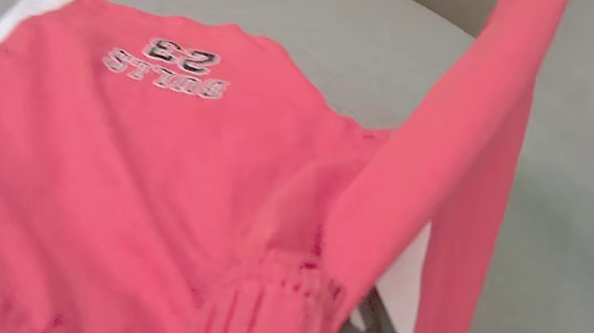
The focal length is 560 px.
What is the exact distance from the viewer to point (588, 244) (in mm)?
367

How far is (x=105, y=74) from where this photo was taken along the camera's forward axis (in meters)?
0.296

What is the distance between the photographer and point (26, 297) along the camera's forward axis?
17.8 centimetres

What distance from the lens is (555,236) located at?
0.357 meters

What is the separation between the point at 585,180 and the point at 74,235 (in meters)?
0.398

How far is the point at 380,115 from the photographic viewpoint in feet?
1.220

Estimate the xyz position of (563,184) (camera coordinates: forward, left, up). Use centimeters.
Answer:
(42.0, -20.6, -1.4)

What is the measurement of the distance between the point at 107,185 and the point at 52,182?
0.021 m

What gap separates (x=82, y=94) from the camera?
0.876 feet

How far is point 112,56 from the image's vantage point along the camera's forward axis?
0.313 meters

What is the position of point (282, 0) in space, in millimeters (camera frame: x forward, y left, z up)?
(492, 12, 141)

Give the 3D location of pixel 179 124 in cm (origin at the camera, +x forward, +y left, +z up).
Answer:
(27.7, 5.7, 2.0)

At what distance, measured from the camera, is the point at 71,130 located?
0.816 ft

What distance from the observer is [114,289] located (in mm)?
191
